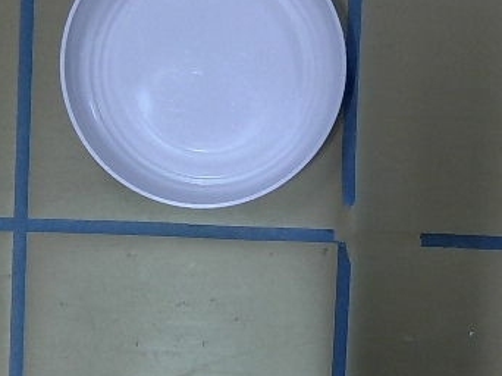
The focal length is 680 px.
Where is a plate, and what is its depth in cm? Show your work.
Position in the image: (203, 46)
Endpoints: (60, 64), (344, 64)
Size in pixels = 344 - 60 = 284 px
Real size ≈ 20.2 cm
Distance from the camera = focal length * real size / size in pixels = 680 * 20.2 / 284 = 48.4 cm
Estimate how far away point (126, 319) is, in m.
0.506
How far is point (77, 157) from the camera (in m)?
0.502
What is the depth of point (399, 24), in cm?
50.2
